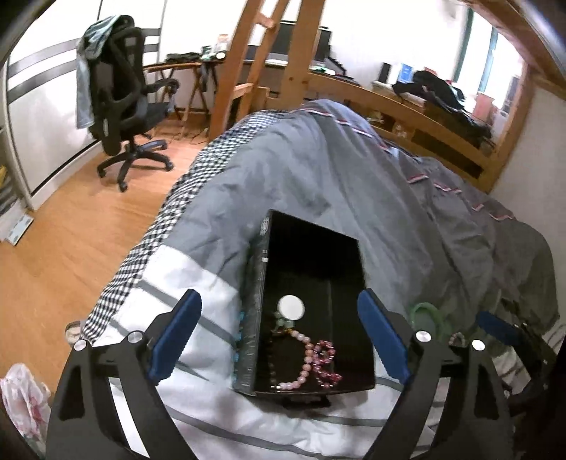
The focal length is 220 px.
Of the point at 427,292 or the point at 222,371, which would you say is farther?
the point at 427,292

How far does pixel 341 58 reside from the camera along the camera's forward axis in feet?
4.61

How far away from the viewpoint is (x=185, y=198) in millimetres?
400

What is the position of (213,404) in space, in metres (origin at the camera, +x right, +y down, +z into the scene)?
(-0.055, 0.135, 0.130)

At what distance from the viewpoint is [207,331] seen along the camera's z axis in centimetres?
17.2

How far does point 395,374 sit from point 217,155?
0.56 metres

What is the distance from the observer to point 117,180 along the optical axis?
1.03 m

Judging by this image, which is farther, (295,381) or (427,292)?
(427,292)

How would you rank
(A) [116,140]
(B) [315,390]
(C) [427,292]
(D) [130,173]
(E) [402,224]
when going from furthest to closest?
(D) [130,173]
(A) [116,140]
(E) [402,224]
(C) [427,292]
(B) [315,390]

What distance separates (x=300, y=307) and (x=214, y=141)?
55.6 centimetres

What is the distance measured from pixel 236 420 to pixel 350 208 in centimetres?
35.5

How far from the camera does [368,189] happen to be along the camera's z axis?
0.39 meters

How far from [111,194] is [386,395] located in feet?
5.00

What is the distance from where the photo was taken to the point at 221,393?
0.468ft

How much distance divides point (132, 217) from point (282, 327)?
109.9cm

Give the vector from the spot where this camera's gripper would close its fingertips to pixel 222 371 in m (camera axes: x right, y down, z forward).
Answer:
(-0.053, 0.089, 0.035)

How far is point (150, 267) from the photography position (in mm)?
183

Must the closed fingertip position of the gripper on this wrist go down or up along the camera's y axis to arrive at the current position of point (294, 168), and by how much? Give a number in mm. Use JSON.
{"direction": "up", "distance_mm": 146}

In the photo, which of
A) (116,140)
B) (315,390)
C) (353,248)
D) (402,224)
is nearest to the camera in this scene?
(315,390)

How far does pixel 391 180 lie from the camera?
403mm

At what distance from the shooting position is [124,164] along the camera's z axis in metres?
1.09

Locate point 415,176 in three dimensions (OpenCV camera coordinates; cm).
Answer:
(38.4, -17.1, 52.5)

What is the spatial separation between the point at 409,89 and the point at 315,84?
0.54m

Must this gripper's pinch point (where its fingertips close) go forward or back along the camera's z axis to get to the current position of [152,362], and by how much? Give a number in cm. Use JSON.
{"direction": "back", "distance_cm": 7.3}

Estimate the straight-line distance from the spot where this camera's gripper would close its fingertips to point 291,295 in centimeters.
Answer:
12.2

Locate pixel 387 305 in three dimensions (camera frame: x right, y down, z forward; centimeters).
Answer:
(14.3, 9.4, 25.8)

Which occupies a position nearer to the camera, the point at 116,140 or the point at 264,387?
the point at 264,387
